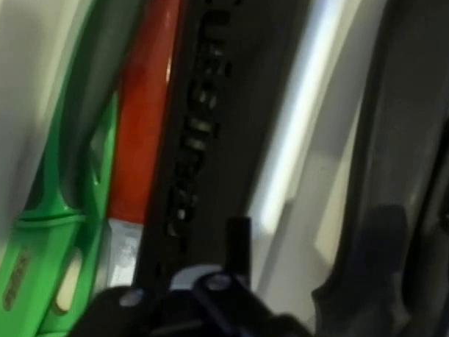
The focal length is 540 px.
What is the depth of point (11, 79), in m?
0.170
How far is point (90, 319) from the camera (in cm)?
10.7
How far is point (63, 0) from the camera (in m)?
0.185
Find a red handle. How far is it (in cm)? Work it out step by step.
Position in the image: (145, 107)
Edge pixels: (119, 98), (165, 105)
Span in pixels = √((165 - 119)² + (105 - 98)²) = 47 px
True span ≈ 1.7 cm
Distance from the camera = focal length × true span / span in pixels = 540 × 1.7 / 47 = 19.5 cm
